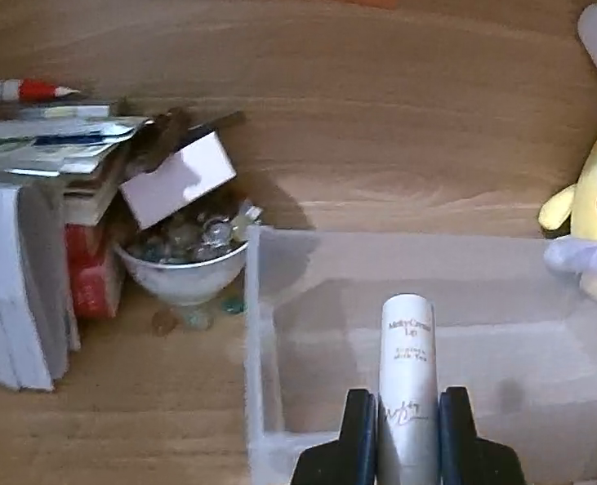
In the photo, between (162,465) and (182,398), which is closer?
(162,465)

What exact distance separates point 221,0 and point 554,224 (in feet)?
1.173

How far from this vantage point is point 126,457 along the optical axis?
24.4 cm

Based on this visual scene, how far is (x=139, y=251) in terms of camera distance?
0.325m

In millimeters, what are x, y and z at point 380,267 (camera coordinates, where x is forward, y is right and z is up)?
(325, 54, -16)

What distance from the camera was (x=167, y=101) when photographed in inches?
14.45

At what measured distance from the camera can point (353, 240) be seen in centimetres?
31.3

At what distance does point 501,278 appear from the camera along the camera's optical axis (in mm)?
337

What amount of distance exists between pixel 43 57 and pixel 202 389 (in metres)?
0.270

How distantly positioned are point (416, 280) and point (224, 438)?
6.48 inches

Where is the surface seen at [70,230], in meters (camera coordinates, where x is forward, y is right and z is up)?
(0.290, -0.143, 0.009)

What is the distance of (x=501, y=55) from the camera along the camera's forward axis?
37.8 cm

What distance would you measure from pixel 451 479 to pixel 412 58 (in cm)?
35.6

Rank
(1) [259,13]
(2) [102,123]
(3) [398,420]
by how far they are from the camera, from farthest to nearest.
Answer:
1. (1) [259,13]
2. (2) [102,123]
3. (3) [398,420]

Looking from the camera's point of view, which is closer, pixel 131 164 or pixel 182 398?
pixel 182 398

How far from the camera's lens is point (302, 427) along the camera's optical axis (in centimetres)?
26.9

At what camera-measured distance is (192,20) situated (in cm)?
34.0

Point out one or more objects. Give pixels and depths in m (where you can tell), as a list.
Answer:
- clear plastic bin (460, 339)
- slim white lip tube (408, 404): 0.108 m
